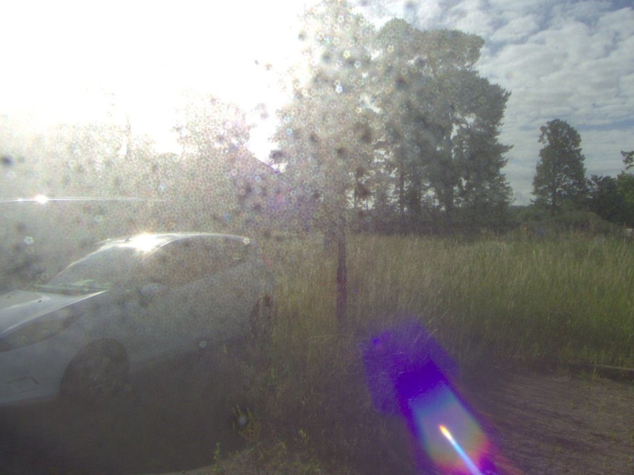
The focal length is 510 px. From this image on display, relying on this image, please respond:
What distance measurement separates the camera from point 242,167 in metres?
63.8

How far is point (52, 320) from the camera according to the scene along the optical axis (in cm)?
431

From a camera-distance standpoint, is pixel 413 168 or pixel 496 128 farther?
pixel 413 168

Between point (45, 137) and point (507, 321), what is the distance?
7004 centimetres

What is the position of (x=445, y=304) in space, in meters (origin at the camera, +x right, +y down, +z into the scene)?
(1.34, 0.68, 5.35)

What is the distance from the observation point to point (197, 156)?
68.9 meters

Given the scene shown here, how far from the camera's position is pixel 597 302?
6.47m

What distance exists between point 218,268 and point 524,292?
165 inches

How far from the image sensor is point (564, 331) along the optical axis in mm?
6143

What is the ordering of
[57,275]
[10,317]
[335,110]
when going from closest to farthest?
1. [10,317]
2. [335,110]
3. [57,275]

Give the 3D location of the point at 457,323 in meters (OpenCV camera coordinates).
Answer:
(1.55, 0.91, 5.63)

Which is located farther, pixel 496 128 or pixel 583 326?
pixel 496 128

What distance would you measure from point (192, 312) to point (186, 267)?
1.84 metres

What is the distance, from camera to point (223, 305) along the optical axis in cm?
589

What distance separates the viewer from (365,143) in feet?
205

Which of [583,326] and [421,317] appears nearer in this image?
[421,317]

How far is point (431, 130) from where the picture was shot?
147 feet

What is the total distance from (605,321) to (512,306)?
1072 mm

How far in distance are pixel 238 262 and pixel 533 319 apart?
12.4 ft

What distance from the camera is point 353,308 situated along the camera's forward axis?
4.87m

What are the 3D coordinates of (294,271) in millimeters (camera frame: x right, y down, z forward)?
(-511, 717, 11254)

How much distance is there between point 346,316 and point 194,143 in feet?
228

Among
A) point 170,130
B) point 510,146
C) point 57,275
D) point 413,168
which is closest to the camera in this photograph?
point 57,275
